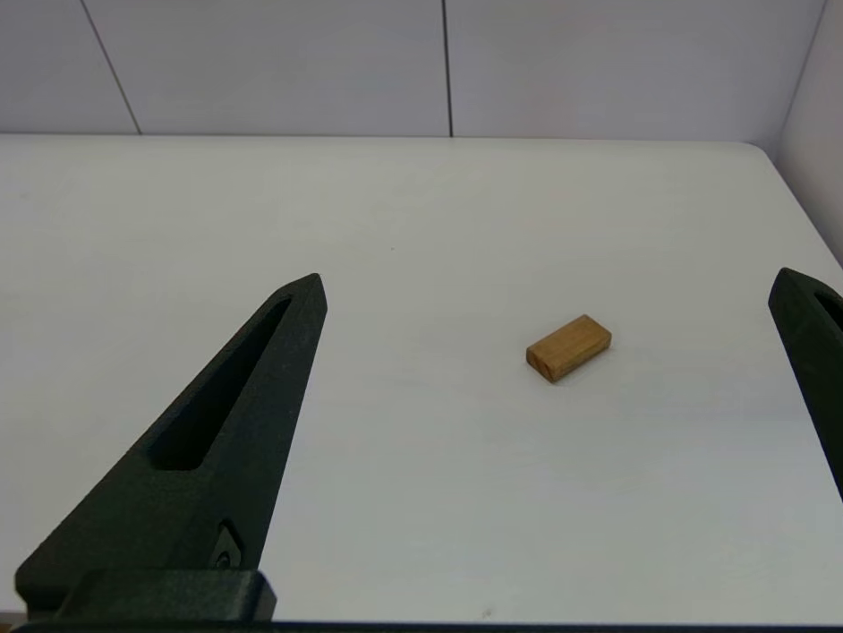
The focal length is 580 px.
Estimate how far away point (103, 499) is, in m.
0.071
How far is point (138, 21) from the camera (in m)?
0.659
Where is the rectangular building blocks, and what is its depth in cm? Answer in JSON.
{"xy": [567, 347], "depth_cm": 43.2}
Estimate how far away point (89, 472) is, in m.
0.373
